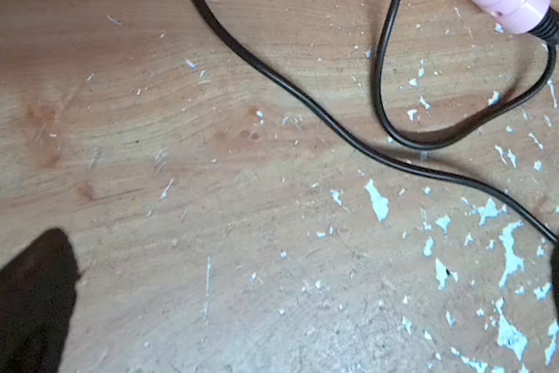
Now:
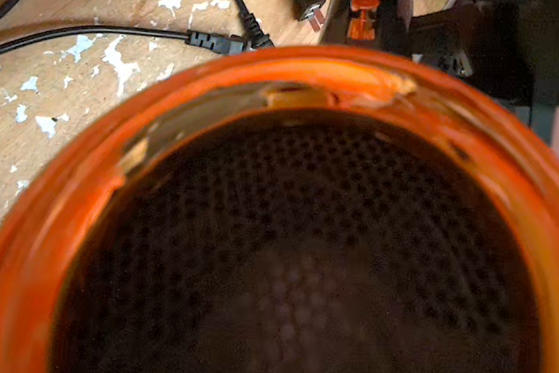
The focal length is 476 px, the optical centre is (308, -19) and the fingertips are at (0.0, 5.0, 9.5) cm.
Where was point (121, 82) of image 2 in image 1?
[505, 272]
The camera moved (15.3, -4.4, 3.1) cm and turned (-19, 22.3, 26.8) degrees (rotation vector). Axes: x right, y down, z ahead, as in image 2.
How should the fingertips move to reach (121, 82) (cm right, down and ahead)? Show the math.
Same point in image 1: (505, 272)
Lens distortion: small
With the camera's turn undone = (505, 272) rotated by (19, -22.3, -26.8) degrees = (359, 17)
Parallax in x = 359 - 121 = 238 px
Pixels from centre = 359 - 308 = 51 px
Depth = (focal length * move right - pixels from centre * move ahead) / parallax = (476 * 15.3 - 51 * 3.1) / 238 = (7282.8 - 158.1) / 238 = 7124.7 / 238 = 29.9 cm
Right of the camera ~ -11.8 cm
Down from the camera ~ 5.9 cm
From the fingertips = (right, down, depth) - fingertips = (-11.8, 5.9, 29.9) - (0.0, 5.0, 9.5) = (-11.8, 0.9, 20.4) cm
Between the fingers? no
